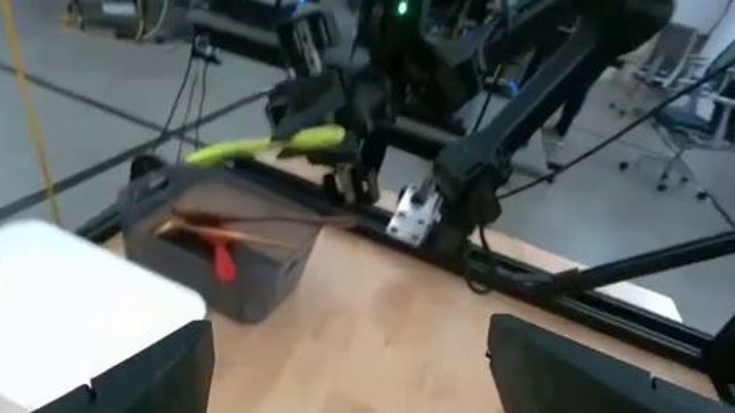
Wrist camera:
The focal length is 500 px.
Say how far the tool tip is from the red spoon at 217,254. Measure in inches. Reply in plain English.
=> Straight-line range from the fingertips to the red spoon at 217,254: 16.3 inches.
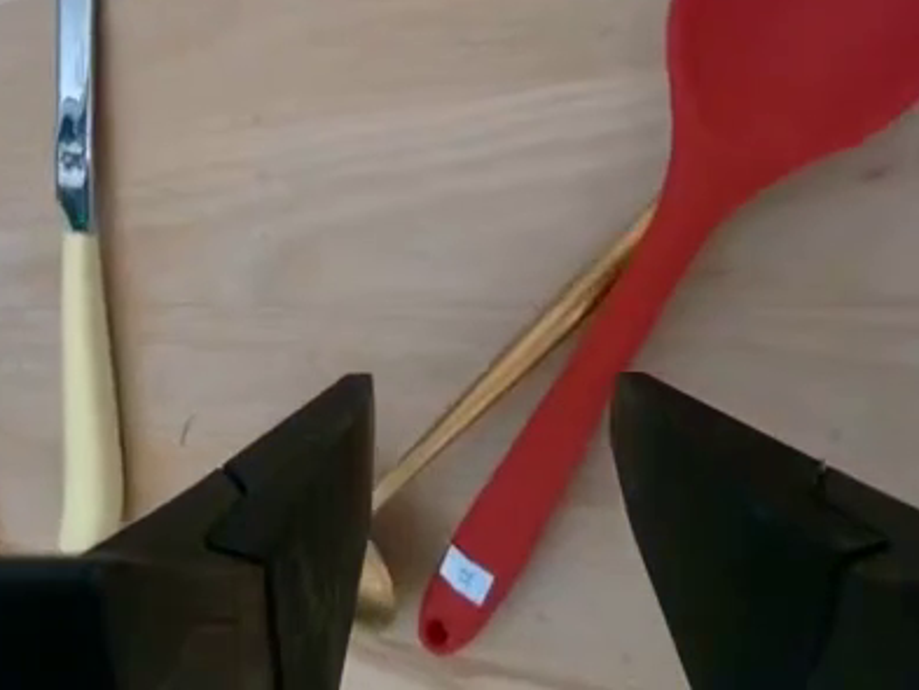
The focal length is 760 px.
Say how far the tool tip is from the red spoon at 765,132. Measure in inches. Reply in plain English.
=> Straight-line range from the fingertips to the red spoon at 765,132: 2.7 inches.
